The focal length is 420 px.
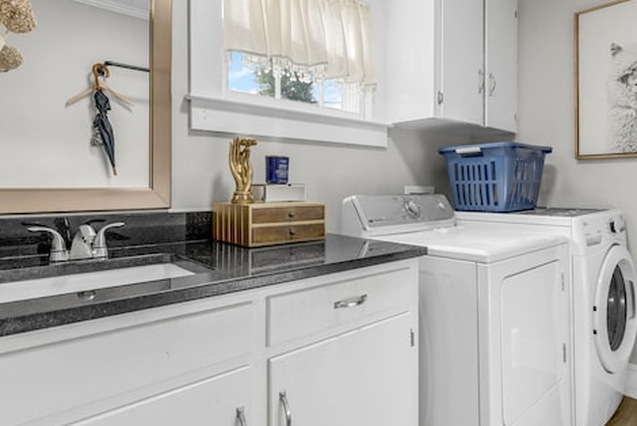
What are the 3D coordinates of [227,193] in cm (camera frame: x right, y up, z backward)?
(-39, 9, -175)

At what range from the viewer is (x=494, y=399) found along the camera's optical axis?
1.52 meters

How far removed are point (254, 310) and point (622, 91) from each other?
2.57 m

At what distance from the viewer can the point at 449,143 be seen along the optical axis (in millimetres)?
2903

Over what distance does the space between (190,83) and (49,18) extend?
1.65 ft

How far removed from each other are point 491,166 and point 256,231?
59.7 inches

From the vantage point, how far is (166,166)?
5.13ft

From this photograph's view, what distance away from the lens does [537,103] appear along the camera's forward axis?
283cm

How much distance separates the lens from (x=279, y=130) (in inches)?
75.7

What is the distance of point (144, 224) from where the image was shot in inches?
58.3

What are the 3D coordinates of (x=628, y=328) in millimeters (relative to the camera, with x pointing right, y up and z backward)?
(1658, -615, -2350)

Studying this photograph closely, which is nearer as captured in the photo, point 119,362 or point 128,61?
point 119,362

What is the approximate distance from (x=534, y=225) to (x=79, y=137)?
6.82 ft

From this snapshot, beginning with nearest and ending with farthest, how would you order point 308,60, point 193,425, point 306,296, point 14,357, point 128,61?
1. point 14,357
2. point 193,425
3. point 306,296
4. point 128,61
5. point 308,60

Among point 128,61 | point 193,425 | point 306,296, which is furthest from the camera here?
point 128,61

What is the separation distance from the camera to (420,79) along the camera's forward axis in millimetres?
2233

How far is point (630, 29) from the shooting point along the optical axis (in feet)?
7.95

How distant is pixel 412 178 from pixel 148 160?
5.40ft

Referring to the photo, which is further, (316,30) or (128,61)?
(316,30)

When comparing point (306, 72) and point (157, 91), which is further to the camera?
point (306, 72)

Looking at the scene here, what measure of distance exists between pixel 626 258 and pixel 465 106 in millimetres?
1175

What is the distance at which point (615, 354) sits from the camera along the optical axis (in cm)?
221

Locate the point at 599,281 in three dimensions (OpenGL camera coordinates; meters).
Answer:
(1.33, -0.32, -2.06)
